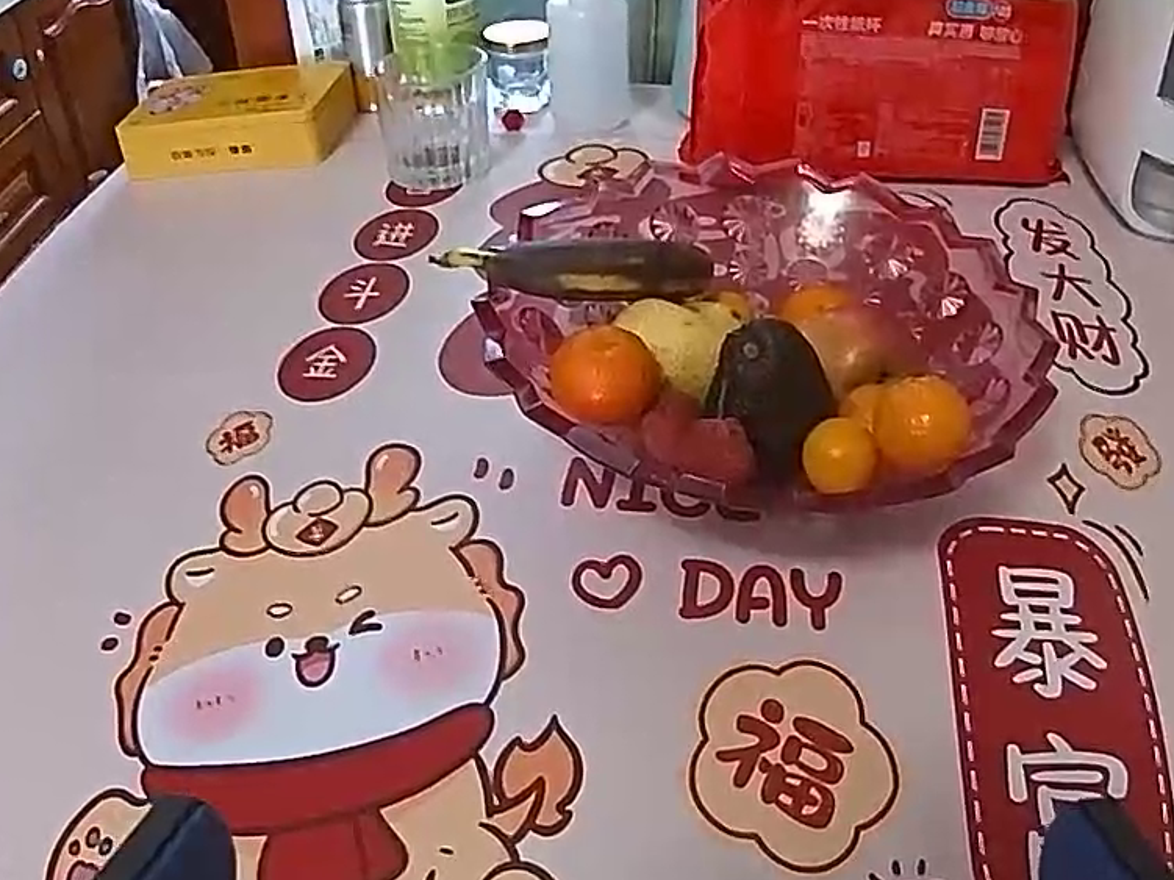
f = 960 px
If I poke the yellow tin seen at x=235, y=119 on its left side, will it slide toward the centre of the photo? -> yes
Taking x to grow rightward, would the offset dx = x_centre - x_object for the dark avocado be negative or positive? -> negative
